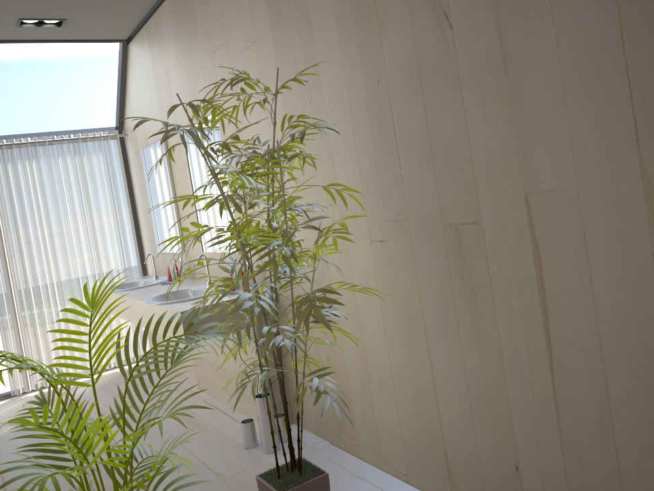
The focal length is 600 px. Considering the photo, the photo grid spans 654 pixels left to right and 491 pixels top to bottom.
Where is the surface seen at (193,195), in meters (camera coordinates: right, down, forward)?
(-0.42, -0.16, 1.87)

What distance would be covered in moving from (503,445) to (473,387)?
204 mm

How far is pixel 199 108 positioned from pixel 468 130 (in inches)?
35.3

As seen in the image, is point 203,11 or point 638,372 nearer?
point 638,372

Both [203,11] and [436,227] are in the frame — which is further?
[203,11]

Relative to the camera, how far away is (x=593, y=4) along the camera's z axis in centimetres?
149

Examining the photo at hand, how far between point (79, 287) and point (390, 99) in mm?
3890

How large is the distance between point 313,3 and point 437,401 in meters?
1.71

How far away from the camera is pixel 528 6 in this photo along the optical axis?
165cm

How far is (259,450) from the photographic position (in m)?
3.16

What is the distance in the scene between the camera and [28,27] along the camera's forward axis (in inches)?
165

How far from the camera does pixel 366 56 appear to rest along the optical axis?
2.29 metres

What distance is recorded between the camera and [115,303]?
4428 mm

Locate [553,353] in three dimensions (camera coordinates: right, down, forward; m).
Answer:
(0.67, 0.32, 1.81)

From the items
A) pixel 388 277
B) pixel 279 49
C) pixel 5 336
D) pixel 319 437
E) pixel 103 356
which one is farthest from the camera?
pixel 5 336

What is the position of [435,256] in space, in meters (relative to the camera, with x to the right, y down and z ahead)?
(0.39, 0.04, 2.17)

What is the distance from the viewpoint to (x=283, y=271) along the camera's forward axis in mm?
2283

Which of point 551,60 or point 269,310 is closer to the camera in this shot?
point 551,60

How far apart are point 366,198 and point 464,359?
74 cm

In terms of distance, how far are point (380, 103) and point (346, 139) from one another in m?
0.28

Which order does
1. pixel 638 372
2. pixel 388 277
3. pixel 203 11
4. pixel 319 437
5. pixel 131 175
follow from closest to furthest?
pixel 638 372 → pixel 388 277 → pixel 319 437 → pixel 203 11 → pixel 131 175

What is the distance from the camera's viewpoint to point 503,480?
6.88 feet

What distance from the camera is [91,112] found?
47.7 ft
